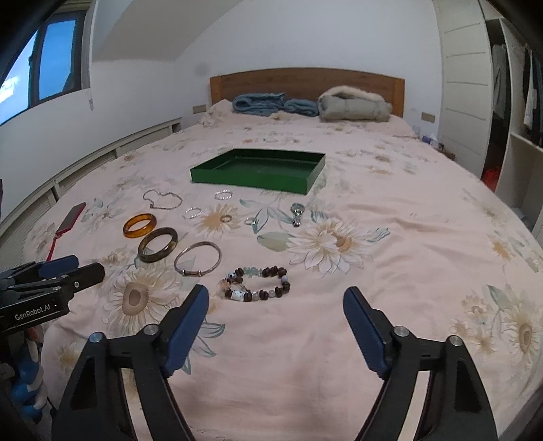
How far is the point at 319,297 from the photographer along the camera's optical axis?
8.56 inches

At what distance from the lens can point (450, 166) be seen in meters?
0.640

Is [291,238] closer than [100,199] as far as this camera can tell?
Yes

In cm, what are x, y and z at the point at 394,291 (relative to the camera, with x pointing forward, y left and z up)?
(21.3, -13.9, -7.1)

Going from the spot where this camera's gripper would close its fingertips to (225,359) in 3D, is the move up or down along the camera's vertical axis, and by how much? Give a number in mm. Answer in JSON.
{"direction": "down", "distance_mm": 84}

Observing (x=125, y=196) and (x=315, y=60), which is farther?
(x=315, y=60)

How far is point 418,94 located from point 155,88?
2548 millimetres

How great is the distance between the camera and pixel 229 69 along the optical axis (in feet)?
5.155

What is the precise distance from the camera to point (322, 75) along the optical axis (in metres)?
1.448

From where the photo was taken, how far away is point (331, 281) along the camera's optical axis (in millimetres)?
233

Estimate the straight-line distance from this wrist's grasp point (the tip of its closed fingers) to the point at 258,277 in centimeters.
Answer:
11.9

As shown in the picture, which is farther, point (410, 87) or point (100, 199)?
point (410, 87)

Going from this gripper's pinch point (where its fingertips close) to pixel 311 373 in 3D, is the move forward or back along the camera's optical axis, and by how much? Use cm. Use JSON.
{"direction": "forward", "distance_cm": 2.4}

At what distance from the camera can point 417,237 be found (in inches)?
11.05

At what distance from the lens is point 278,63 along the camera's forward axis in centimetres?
147.9

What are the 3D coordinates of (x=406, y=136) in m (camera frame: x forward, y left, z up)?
(1.100, -0.869, 0.632)

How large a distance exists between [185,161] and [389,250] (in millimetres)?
701

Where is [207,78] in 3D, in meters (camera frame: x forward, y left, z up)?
(1.654, 0.714, 1.582)

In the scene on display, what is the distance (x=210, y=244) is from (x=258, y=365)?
188mm

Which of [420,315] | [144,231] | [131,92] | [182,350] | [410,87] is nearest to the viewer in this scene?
[182,350]

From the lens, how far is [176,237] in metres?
0.309

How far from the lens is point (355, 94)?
4.062 ft

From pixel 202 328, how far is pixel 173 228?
0.209m

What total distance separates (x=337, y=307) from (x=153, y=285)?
225mm

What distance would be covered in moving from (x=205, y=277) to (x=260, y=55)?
2099mm

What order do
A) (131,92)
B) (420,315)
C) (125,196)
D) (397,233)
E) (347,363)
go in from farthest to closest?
(131,92), (125,196), (397,233), (420,315), (347,363)

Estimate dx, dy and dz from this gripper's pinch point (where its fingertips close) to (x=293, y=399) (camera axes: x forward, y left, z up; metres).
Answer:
(0.005, -0.013, -0.106)
